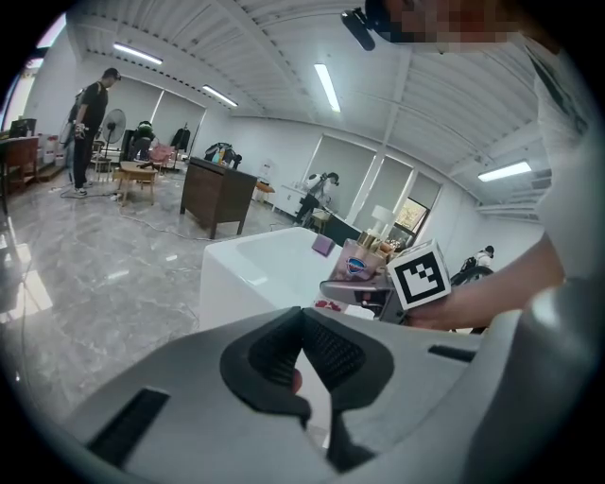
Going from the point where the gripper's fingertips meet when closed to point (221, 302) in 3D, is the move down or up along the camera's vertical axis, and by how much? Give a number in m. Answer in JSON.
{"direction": "down", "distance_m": 0.128}

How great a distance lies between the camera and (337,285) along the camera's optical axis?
8.51 inches

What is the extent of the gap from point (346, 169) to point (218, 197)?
3.499m

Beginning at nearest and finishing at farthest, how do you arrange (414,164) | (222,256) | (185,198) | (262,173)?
(222,256), (185,198), (414,164), (262,173)

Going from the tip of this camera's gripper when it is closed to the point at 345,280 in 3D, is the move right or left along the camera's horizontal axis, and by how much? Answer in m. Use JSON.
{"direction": "right", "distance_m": 0.067}

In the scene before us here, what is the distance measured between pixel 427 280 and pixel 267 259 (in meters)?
0.560

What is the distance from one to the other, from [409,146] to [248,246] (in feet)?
14.124

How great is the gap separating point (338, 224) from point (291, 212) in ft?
4.372

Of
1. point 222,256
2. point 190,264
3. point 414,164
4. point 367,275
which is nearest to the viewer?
point 367,275

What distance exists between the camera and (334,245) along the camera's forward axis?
0.956 m

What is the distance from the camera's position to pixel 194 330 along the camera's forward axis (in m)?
0.585

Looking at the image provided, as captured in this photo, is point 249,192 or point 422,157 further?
point 422,157

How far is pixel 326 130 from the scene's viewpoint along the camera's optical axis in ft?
11.685

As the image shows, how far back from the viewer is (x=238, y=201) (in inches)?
58.88

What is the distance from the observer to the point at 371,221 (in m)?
3.660

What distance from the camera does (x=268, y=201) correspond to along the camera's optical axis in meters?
4.503

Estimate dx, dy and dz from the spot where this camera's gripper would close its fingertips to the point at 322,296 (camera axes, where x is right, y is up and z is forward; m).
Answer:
(0.032, -0.052, 0.143)

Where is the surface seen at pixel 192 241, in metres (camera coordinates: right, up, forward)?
(-1.097, -0.017, 1.235)

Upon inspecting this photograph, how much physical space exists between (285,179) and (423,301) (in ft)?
14.893

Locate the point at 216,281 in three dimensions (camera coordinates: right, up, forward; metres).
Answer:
(-0.236, -0.115, 0.354)

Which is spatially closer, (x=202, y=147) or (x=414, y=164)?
(x=414, y=164)

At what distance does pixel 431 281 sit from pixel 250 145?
5841 millimetres

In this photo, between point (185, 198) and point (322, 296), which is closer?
point (322, 296)

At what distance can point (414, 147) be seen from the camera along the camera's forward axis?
2.619m

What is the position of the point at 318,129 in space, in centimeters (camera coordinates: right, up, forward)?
(50.5, 329.5, 363.2)

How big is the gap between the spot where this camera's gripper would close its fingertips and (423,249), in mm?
138

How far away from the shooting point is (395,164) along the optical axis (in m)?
3.150
